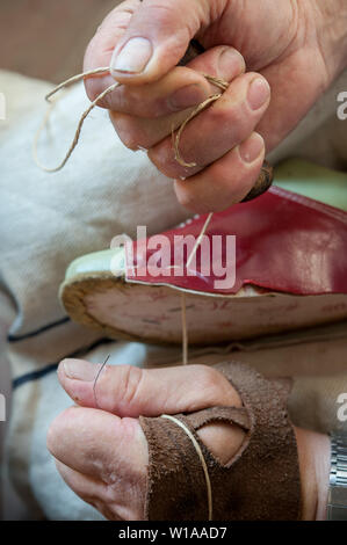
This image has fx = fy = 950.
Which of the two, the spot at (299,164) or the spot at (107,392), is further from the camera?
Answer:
the spot at (299,164)
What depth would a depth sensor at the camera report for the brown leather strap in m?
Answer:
0.405 m
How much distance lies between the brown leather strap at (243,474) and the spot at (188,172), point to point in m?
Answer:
0.131 m
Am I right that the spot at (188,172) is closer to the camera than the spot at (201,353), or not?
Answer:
yes
